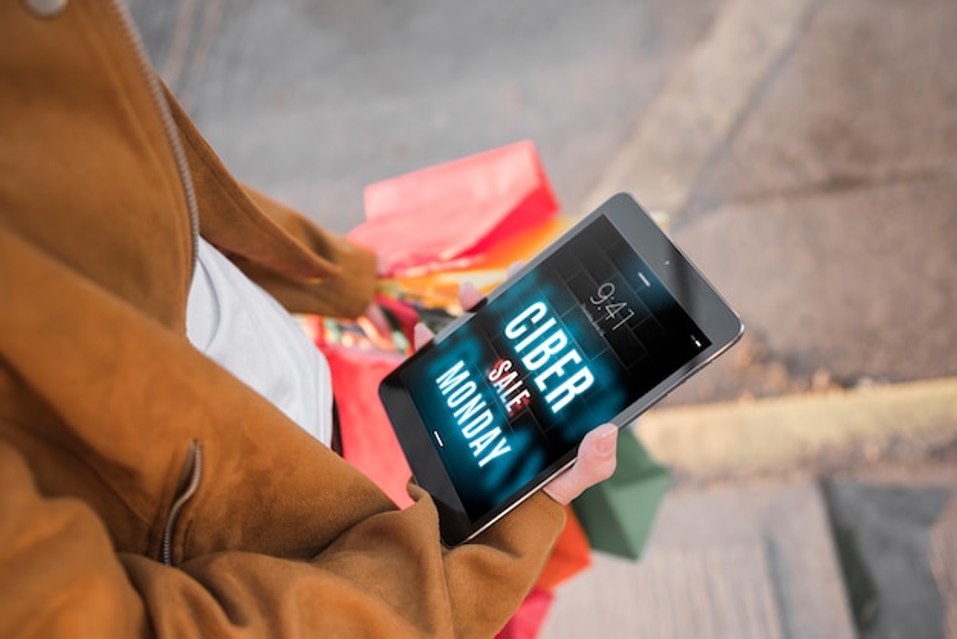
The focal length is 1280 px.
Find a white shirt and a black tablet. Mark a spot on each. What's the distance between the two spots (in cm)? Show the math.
White shirt: at (257, 341), depth ≈ 79.1 cm
Black tablet: at (554, 363), depth ≈ 83.6 cm
Offset in the image plane ≈ 18.7 cm
Depth offset = 83.6 - 79.1 = 4.5 cm
Distance = √(offset in the image plane² + depth offset²) = √(18.7² + 4.5²) = 19.2 cm
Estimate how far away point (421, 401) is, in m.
0.876
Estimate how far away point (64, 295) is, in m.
0.615
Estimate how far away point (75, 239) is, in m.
0.636
